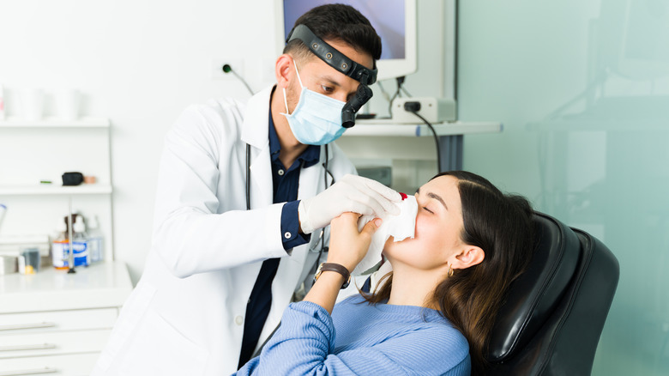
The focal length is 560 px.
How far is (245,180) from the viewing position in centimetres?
142

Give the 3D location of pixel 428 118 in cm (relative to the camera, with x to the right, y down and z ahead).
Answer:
(34, -25, 201)

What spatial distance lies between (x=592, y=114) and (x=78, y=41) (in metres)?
2.06

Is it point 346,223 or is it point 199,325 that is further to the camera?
point 199,325

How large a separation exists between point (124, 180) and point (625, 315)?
2040 millimetres

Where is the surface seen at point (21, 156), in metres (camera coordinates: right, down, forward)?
(-1.33, -0.13, 2.40)

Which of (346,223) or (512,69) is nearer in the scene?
(346,223)

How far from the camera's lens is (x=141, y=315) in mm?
1375

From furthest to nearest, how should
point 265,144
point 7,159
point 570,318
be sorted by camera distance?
point 7,159 > point 265,144 > point 570,318

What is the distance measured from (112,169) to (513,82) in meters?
1.76

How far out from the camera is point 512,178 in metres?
2.26

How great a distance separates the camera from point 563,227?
1106mm

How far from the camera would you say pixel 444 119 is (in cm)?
208

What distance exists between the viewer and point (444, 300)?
3.76 feet

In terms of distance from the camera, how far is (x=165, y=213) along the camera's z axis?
3.99 feet

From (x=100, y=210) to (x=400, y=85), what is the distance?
1432 mm

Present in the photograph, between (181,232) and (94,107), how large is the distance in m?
1.58

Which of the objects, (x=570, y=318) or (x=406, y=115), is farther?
(x=406, y=115)

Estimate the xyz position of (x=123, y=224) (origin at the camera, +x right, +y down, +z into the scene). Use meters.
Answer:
(-0.96, 0.17, 2.55)

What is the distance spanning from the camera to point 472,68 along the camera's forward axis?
2.67m

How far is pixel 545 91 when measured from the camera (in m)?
1.98

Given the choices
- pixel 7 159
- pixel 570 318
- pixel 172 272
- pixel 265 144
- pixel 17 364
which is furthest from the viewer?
pixel 7 159

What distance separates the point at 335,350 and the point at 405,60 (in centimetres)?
138
